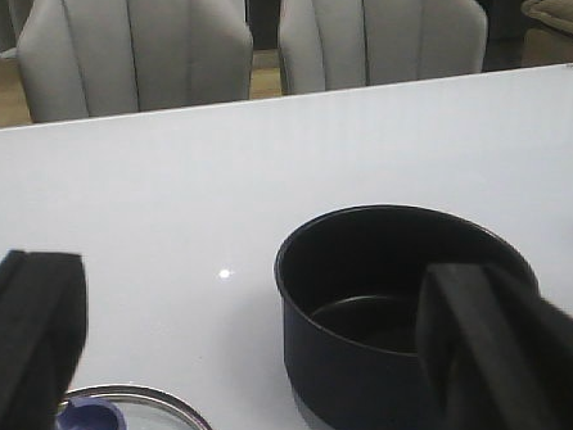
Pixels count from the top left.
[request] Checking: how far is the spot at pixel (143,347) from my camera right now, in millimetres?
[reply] roughly 497 mm
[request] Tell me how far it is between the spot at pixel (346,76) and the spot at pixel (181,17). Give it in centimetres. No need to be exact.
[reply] roughly 41 cm
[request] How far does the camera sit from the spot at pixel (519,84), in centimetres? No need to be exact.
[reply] roughly 101 cm
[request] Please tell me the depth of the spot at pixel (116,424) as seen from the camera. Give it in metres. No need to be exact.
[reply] roughly 0.36 m
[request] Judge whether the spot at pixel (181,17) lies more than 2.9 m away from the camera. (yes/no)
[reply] no
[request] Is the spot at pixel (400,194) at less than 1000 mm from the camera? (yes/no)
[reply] yes
